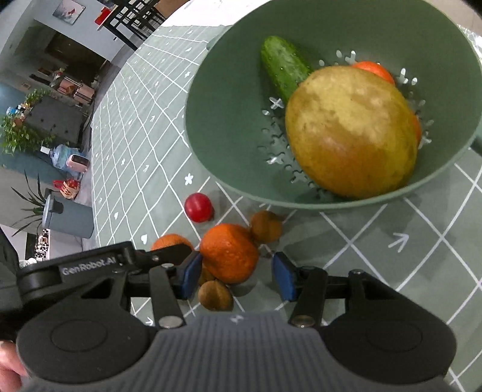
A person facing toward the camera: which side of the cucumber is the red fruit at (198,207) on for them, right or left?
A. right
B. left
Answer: A
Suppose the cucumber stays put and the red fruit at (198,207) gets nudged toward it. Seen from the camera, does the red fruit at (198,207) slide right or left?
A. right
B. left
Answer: A
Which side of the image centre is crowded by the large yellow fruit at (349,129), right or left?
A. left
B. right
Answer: B
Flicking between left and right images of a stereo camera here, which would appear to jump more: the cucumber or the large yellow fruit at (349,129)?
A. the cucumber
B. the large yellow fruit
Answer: B
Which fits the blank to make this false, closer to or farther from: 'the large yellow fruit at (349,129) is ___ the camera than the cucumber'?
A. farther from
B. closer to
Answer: A
